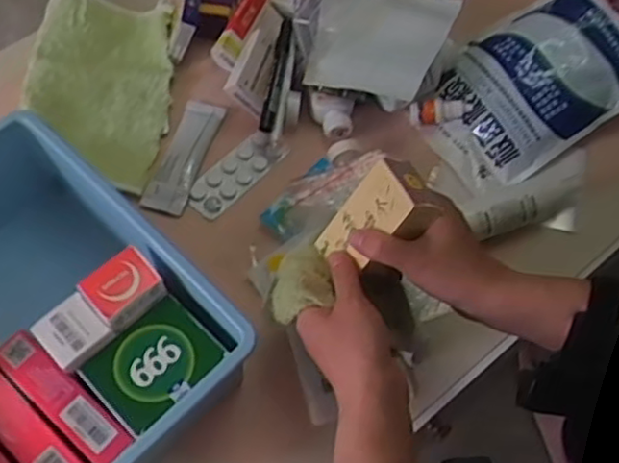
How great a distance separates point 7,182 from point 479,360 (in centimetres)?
47.2

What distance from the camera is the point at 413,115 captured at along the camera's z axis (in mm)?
722

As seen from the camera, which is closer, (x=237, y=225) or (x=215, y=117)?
(x=237, y=225)

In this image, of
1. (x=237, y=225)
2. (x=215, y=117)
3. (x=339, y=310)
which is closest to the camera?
(x=339, y=310)

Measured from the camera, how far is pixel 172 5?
789mm

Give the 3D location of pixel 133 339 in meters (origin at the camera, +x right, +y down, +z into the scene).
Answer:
(-0.137, 0.084, 0.531)

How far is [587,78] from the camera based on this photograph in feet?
2.276

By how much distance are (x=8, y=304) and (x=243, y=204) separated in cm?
26.5

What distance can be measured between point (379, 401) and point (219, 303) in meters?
0.153

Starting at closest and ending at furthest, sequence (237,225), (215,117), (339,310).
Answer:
(339,310)
(237,225)
(215,117)

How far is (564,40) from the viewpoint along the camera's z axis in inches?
27.83

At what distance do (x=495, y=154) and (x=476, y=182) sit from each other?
0.038 meters

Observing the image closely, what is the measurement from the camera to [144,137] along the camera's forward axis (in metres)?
0.715

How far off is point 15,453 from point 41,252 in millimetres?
254

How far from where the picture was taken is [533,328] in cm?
48.0

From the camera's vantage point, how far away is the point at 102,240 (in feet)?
2.333

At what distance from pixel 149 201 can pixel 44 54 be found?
210 millimetres

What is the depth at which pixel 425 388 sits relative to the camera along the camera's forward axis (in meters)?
0.598

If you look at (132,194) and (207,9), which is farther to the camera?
(207,9)

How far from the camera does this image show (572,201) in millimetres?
692

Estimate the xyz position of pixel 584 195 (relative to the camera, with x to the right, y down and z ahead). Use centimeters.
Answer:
(28.2, -3.7, 69.2)

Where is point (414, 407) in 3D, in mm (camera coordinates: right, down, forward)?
(92, 155, 592)
